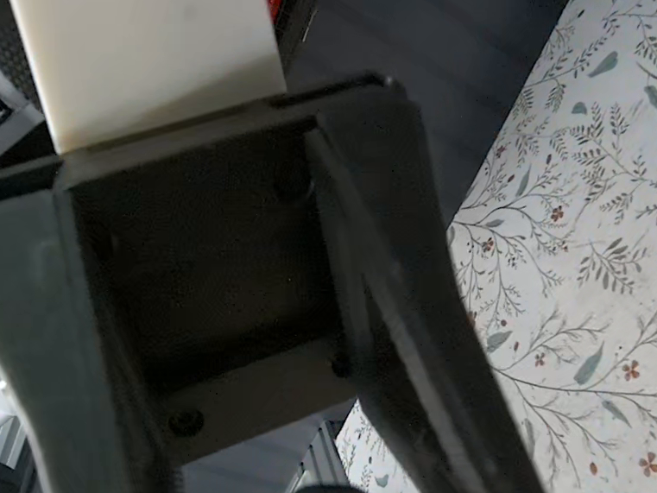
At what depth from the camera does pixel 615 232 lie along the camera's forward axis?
457mm

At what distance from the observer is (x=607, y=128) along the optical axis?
51.0 cm

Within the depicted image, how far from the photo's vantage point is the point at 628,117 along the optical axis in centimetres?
49.1

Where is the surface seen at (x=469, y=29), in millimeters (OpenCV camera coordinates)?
(158, -223, 675)

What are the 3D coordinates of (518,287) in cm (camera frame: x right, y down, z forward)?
(17.7, 3.7, 53.7)

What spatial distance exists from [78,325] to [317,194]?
5.4 cm

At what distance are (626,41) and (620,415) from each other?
31.6 centimetres

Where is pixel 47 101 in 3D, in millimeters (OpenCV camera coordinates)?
(-53, -25, 114)

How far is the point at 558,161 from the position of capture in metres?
0.553

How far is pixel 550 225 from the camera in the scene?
52.9cm

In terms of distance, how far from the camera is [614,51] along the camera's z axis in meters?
0.539

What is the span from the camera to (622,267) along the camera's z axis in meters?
0.437

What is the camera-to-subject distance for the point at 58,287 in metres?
0.091

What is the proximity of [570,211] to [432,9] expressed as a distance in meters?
0.277

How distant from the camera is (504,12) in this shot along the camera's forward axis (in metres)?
0.680
